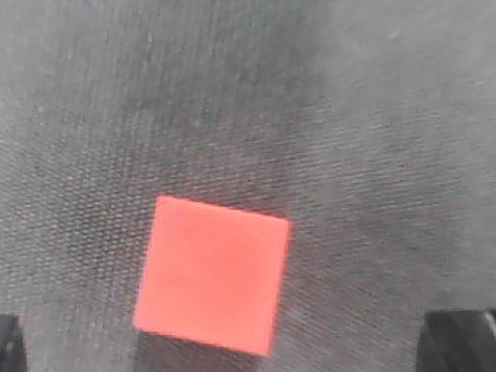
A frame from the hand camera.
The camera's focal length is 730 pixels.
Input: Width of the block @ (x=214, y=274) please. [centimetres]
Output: About 3.5 cm.
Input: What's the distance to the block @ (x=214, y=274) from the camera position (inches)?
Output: About 7.2 in.
